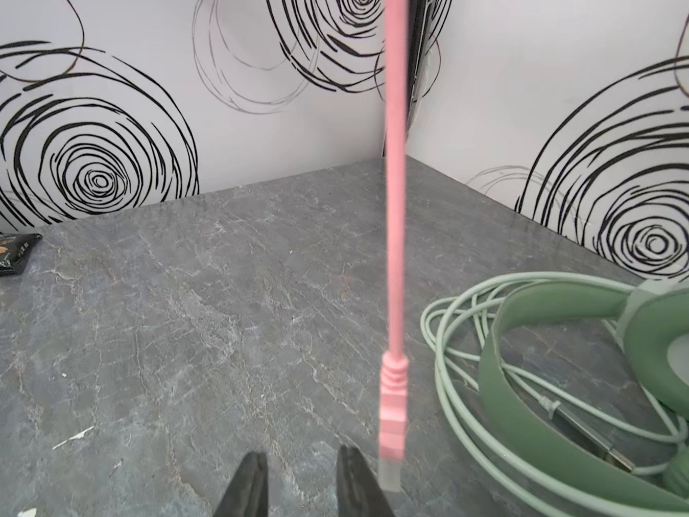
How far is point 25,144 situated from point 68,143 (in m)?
0.05

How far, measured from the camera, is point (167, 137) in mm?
508

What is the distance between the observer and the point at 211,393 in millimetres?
250

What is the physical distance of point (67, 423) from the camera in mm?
219

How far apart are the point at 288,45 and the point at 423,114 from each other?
28.5 cm

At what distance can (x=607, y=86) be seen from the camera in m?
0.45

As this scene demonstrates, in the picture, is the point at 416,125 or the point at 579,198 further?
the point at 416,125

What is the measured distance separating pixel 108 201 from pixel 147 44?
0.22 meters

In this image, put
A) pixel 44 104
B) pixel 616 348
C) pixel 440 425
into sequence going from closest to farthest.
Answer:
pixel 440 425 < pixel 616 348 < pixel 44 104

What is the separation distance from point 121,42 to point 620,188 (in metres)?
0.65

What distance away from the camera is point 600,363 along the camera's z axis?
0.31 m

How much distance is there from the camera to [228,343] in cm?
28.9

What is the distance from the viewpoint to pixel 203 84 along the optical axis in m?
0.50

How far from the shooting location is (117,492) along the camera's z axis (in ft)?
0.63

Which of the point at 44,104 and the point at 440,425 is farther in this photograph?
the point at 44,104

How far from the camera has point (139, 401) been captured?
0.782ft

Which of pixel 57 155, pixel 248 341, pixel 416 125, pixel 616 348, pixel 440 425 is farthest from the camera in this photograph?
pixel 416 125

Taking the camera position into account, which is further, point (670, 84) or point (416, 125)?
point (416, 125)

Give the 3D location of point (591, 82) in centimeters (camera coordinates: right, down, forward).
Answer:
(29.2, -19.9, 46.3)

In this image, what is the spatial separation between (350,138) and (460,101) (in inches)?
7.81

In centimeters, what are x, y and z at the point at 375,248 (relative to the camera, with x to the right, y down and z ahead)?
(3.4, -1.1, 42.3)

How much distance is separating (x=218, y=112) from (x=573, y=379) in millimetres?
546

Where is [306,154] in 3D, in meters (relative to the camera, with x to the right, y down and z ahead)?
(-0.076, -0.184, 0.649)
